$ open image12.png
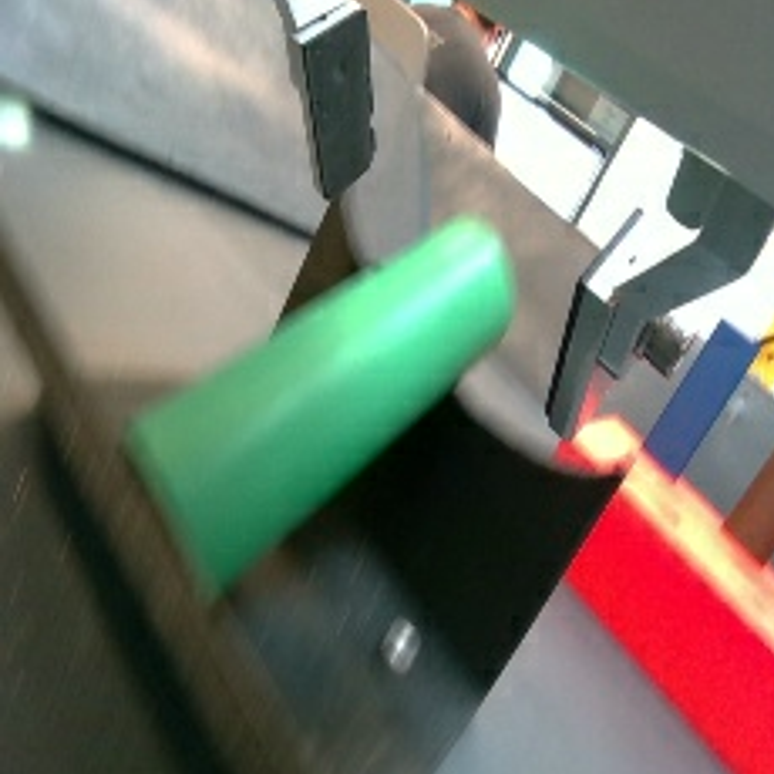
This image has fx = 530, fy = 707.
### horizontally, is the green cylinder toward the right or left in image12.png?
Left

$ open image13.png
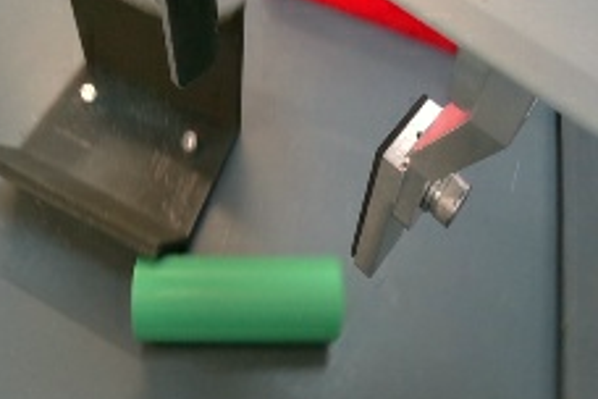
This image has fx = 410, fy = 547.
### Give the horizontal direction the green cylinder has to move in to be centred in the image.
Right

